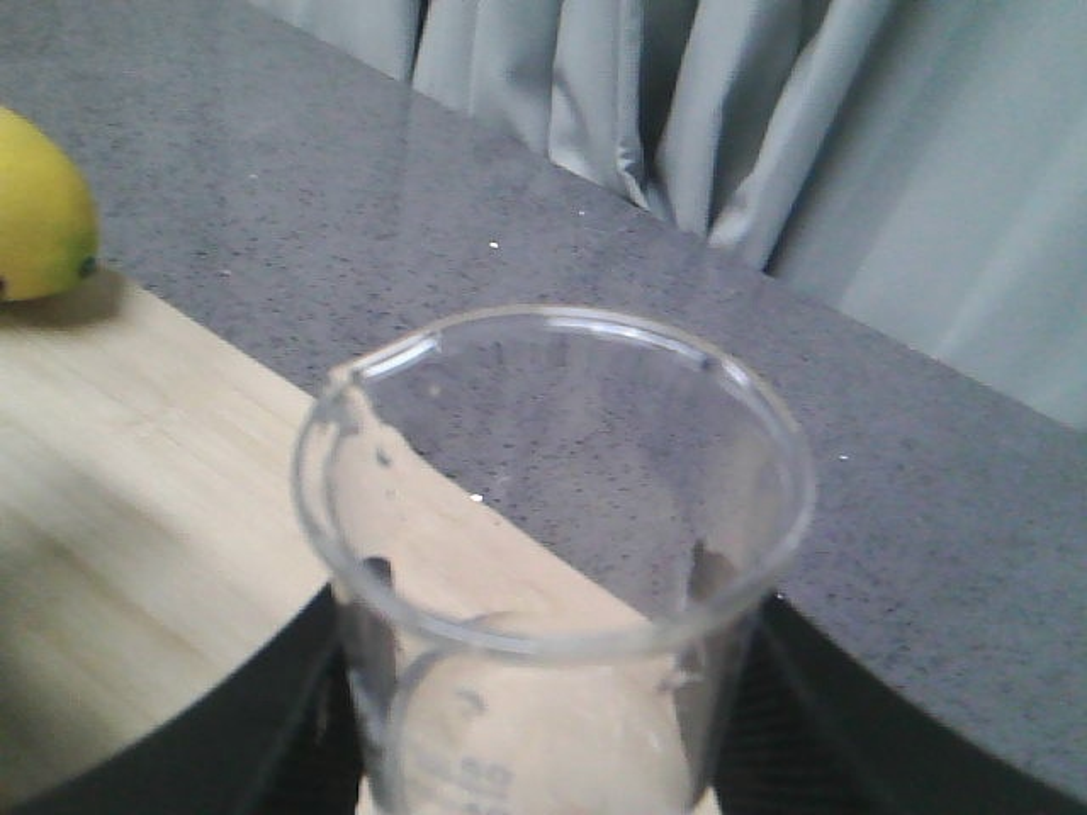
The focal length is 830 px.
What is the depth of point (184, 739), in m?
0.072
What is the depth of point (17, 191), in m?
0.261
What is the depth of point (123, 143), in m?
0.433
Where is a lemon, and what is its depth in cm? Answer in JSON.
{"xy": [46, 204], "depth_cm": 26.8}
